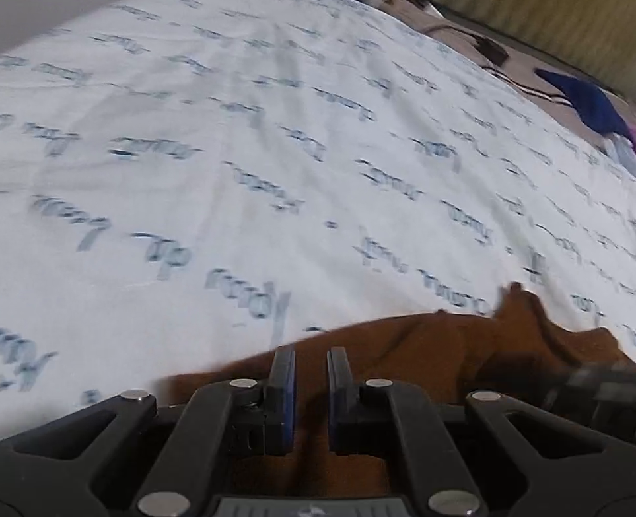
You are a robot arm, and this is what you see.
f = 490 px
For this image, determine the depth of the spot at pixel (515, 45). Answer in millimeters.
1268 mm

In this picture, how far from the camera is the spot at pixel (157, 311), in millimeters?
173 mm

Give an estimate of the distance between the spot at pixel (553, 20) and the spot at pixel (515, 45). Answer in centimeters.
16.2 cm

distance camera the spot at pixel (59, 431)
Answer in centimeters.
7.5 cm

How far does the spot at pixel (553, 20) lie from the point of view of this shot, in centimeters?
124.3 cm

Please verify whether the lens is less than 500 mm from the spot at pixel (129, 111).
yes

